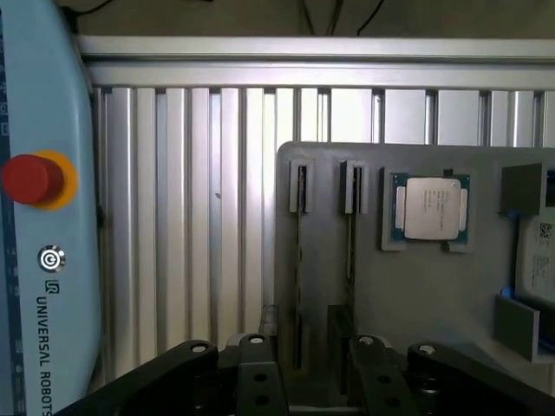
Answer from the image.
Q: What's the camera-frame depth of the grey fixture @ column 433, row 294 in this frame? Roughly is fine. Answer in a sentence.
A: That's 25 centimetres.
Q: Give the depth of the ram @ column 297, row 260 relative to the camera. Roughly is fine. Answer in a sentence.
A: The ram @ column 297, row 260 sits about 24 centimetres away.
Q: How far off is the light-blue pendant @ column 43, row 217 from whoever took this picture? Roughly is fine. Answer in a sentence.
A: The camera is 21 centimetres from the light-blue pendant @ column 43, row 217.
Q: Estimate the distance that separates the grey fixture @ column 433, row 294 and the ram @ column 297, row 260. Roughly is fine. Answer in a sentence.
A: It comes to 10 centimetres.
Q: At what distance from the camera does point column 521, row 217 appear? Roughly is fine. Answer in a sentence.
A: Point column 521, row 217 sits about 24 centimetres away.
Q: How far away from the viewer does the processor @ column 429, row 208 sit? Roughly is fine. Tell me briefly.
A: Estimated at 23 centimetres.
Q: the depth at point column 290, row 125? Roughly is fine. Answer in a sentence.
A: The depth is 25 centimetres.
